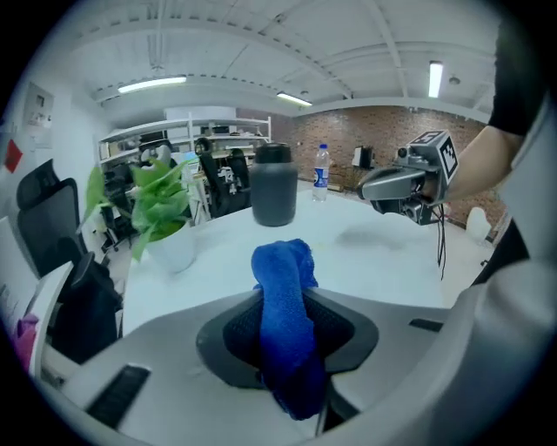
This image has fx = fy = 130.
Query: From the camera's point of view, which is nearer: the point at <320, 169> or the point at <384, 222>? Tell me briefly.
Result: It looks like the point at <384, 222> is nearer.
Query: What's the 3D distance the point at <282, 100> to the point at <192, 206>? Round it. Tell me briefly.
Result: Straight line: 445 cm.
Query: Which one is more distant from the lens: the point at <282, 100> or the point at <171, 247>? Tell me briefly.
Result: The point at <282, 100> is further.
Query: Of the point at <192, 206> and the point at <298, 126>, which sits deeper in the scene? Tell me briefly.
Result: Probably the point at <298, 126>.
Query: depth of the point at <300, 124>
Round it. Tell me briefly.
Result: The depth is 388 cm.
Query: How much distance lies between the point at <298, 126> and the point at <384, 222>, point to point? Round it. Tell me briefly.
Result: The distance is about 486 cm.
Query: Using depth, how far is the point at <320, 169> from the point at <171, 247>? Round it. Tell me briefly.
Result: approx 53 cm
